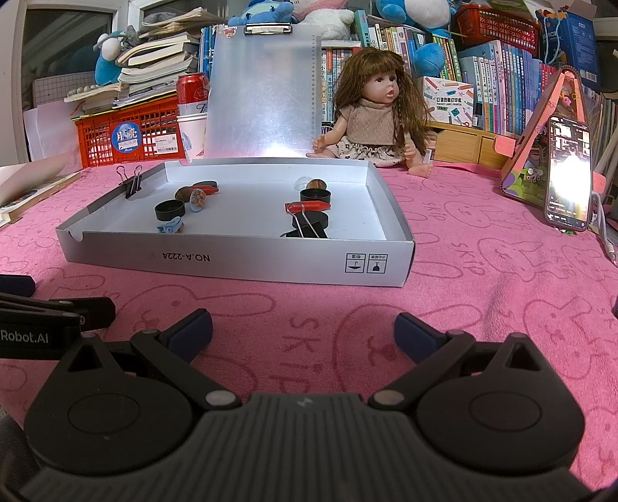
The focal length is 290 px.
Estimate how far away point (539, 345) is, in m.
0.134
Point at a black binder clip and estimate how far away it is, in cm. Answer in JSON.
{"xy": [134, 184], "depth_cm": 31.4}
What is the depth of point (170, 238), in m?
0.182
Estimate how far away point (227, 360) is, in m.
0.139
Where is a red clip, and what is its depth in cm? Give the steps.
Position in the image: (292, 208)
Edges: (285, 208), (329, 204)
Apparent span = √((329 − 285)² + (208 − 204)²) = 44 px
Actual span ≈ 4.6 cm
Distance = focal length × actual span ÷ apparent span = 290 × 4.6 ÷ 44 = 30.3 cm
